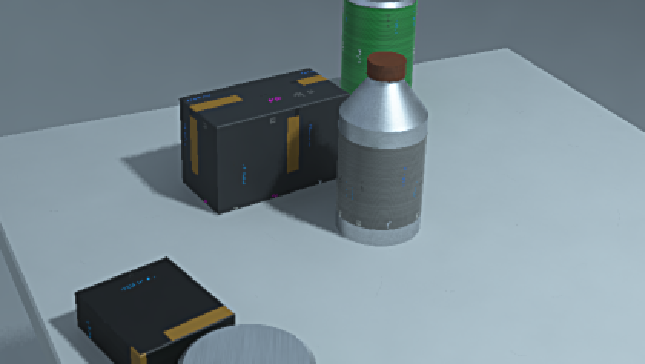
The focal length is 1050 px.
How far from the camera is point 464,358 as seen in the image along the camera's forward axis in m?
0.713

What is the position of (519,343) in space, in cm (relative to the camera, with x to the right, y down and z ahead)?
(13.7, 11.2, 72.8)

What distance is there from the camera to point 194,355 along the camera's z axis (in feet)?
2.162

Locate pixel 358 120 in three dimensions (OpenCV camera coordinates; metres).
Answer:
(0.027, -0.046, 0.788)

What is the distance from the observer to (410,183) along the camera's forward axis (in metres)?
0.812

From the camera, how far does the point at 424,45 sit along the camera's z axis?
113.53 inches

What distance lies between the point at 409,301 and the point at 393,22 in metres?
0.343

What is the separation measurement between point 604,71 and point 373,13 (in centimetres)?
189.5

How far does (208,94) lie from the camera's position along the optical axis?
0.880 meters

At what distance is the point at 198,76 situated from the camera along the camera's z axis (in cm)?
266.1

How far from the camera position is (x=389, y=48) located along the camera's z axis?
1.024 metres

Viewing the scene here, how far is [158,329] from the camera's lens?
690 mm

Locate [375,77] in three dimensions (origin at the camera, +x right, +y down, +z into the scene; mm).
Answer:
(40, -79, 784)

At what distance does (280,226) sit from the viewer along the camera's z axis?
2.805 feet
